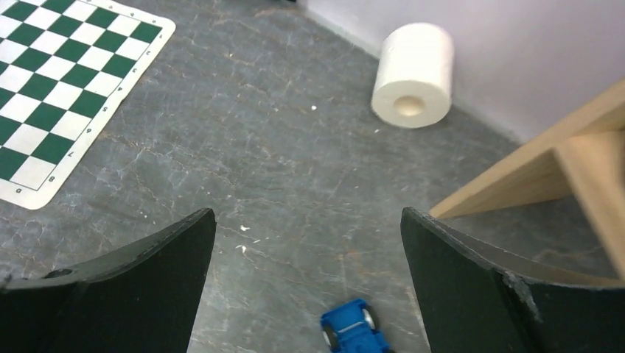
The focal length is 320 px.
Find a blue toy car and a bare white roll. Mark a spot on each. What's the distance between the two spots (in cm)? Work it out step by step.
Blue toy car: pixel (352, 336), depth: about 32.9 cm
Bare white roll: pixel (410, 99), depth: about 42.8 cm
Offset in the image plane: about 28.6 cm
Depth offset = 42.8 - 32.9 = 9.9 cm
Total distance = sqrt(offset in the image plane^2 + depth offset^2) = sqrt(28.6^2 + 9.9^2) = 30.3 cm
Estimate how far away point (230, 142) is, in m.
0.43
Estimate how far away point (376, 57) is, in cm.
52.4
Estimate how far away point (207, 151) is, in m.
0.42
